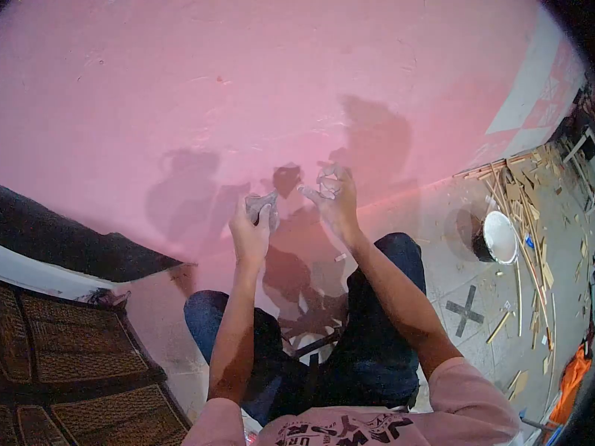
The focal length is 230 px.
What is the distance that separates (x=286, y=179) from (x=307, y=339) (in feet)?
2.448

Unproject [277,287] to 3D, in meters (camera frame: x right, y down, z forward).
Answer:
(-0.098, 0.320, 1.100)

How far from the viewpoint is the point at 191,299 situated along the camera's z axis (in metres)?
0.479

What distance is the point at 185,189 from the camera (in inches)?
25.18

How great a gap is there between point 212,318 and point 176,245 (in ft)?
2.075

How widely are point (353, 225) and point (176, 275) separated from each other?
3.667 feet

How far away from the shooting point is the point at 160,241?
0.832m

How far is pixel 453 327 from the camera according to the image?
893mm

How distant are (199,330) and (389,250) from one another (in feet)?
1.531

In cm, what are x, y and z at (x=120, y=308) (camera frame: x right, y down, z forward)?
(-114.5, 56.0, 108.3)

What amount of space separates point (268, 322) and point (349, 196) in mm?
548

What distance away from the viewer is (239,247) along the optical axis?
42.3 centimetres

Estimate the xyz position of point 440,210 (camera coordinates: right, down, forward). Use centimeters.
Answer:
(86.7, -8.1, 117.7)

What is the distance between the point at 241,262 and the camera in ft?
1.383

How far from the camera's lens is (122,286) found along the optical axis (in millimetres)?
1216

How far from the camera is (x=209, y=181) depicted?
2.148 feet

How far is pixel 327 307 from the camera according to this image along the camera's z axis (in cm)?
105.3
